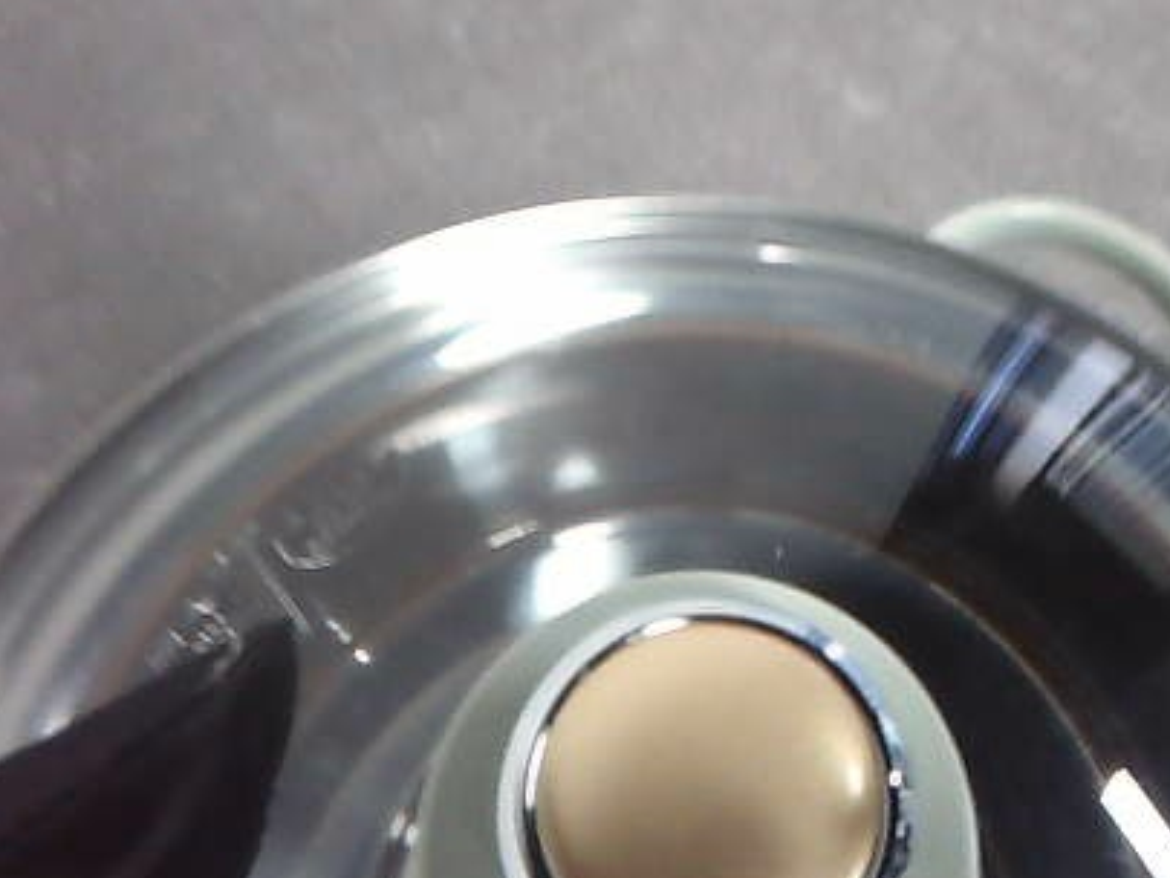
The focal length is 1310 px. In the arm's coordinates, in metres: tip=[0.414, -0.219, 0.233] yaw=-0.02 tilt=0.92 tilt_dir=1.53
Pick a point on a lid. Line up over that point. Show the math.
Lid: at (790, 613)
Spot straight below the gripper: (739, 730)
Offset right in the image ≈ 0.006 m
Offset up in the image ≈ 0.015 m
Image right, in the arm's axes = (cos(yaw), sin(yaw)) = (cos(-0.02), sin(-0.02)) = (1.000, -0.020)
Image up, in the arm's axes = (-sin(yaw), cos(yaw)) = (0.020, 1.000)
Move = offset right * image right + offset up * image up = 0.006 * (1.000, -0.020) + 0.015 * (0.020, 1.000) = (0.006, 0.015) m
Goal = tip + move = (0.414, -0.219) + (0.006, 0.015) = (0.420, -0.204) m
Length of the move = sqrt(0.006^2 + 0.015^2) = 0.016 m
Lined up already (within 0.02 m)? 0.016 < 0.02, so yes
